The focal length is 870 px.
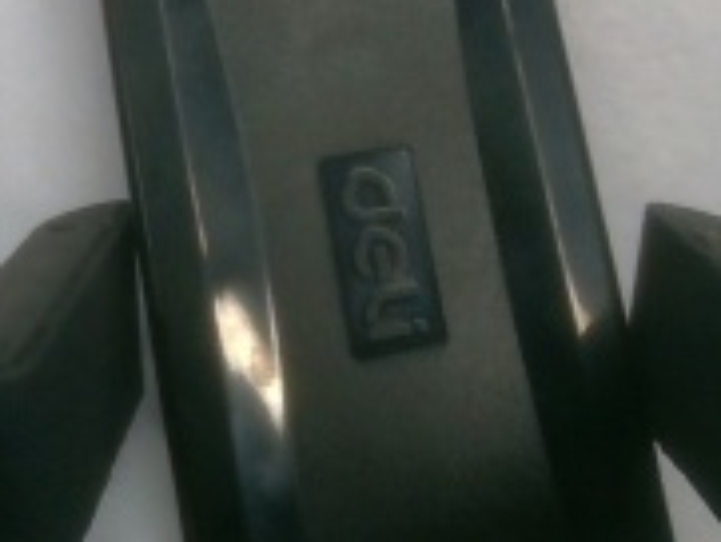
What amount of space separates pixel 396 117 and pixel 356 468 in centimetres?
3.7

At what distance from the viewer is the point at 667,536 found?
87 millimetres

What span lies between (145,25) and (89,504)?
4.9 centimetres

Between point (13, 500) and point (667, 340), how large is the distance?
6.1cm

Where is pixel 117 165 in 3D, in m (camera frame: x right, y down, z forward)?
(-0.033, -0.014, 0.114)

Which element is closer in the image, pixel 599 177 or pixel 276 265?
pixel 276 265

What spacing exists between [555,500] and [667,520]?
0.01 m

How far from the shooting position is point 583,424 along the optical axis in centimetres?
8.7

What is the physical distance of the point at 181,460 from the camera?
85 mm

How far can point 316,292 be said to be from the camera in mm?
91

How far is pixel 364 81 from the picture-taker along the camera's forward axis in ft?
0.30

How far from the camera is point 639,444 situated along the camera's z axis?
0.281ft

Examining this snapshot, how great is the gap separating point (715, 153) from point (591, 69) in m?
0.02

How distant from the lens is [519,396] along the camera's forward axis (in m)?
0.09

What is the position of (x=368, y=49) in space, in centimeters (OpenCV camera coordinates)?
(0.1, -2.4, 9.3)

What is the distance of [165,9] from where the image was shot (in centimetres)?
9.0

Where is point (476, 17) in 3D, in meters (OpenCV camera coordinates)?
(0.013, -0.028, 0.095)

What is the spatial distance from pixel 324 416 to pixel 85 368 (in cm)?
2.6

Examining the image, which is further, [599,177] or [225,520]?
[599,177]

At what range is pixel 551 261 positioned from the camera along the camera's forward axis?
95 mm
